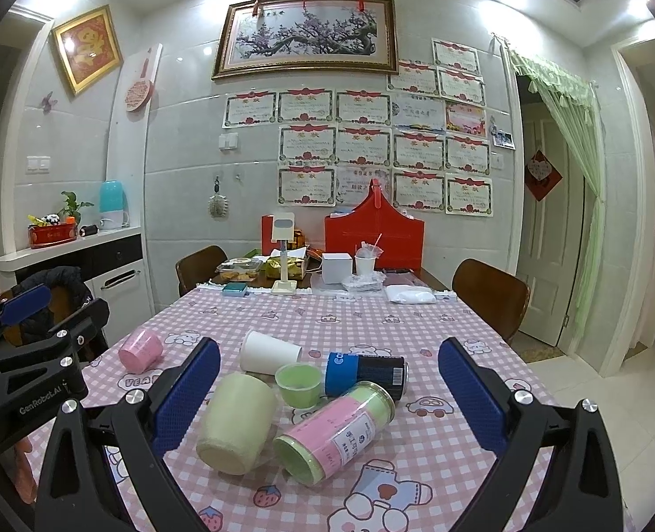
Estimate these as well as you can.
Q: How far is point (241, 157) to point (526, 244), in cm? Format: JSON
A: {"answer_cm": 222.9}
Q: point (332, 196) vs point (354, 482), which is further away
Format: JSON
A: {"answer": "point (332, 196)"}
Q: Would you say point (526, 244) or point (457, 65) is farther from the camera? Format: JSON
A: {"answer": "point (526, 244)"}
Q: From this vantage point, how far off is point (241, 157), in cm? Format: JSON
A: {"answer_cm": 123.2}
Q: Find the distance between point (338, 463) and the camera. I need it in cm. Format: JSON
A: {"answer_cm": 21.3}
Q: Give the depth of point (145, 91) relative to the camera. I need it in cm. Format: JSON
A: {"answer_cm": 106.4}
